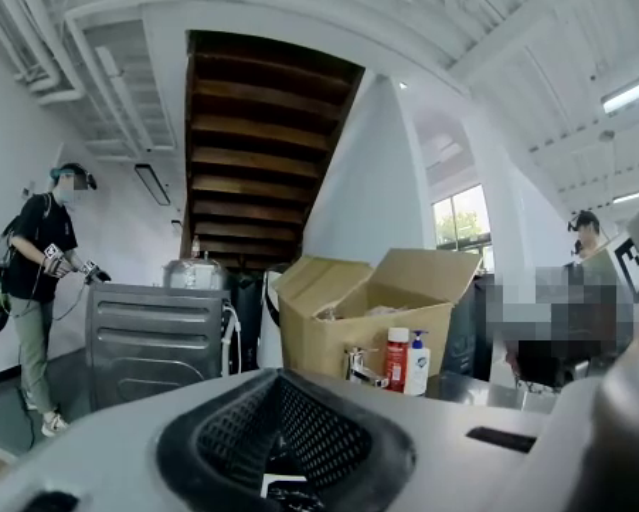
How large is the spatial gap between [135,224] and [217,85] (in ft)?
8.86

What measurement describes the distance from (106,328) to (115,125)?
224.4cm

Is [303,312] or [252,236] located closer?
[303,312]

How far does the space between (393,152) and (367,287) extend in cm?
89.1

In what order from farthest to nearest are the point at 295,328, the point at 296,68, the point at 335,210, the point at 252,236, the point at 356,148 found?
the point at 252,236 → the point at 335,210 → the point at 356,148 → the point at 296,68 → the point at 295,328

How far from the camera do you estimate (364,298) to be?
1260mm

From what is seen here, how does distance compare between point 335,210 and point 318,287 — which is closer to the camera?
point 318,287

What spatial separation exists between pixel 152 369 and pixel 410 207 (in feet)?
4.73

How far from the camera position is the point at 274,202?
2230mm

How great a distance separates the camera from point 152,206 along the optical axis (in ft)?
10.59

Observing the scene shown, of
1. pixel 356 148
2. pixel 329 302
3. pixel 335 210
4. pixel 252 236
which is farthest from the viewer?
pixel 252 236

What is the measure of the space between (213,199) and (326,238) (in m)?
1.24

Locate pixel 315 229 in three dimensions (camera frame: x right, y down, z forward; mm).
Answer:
(-44, -305, 2419)

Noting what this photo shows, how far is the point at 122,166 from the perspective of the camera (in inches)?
82.67

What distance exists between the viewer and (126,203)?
231.8 cm

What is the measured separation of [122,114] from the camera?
120.4 cm

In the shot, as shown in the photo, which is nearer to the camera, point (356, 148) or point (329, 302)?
point (329, 302)

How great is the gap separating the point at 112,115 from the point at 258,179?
1605 millimetres

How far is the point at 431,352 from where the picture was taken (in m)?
0.72

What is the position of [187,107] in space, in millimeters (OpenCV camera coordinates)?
(-911, -1124, 1201)

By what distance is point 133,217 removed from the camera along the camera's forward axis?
2.55 meters

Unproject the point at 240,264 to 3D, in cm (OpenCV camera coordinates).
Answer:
(-96.0, 10.1, 247.1)

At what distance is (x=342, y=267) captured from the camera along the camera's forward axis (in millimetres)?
790
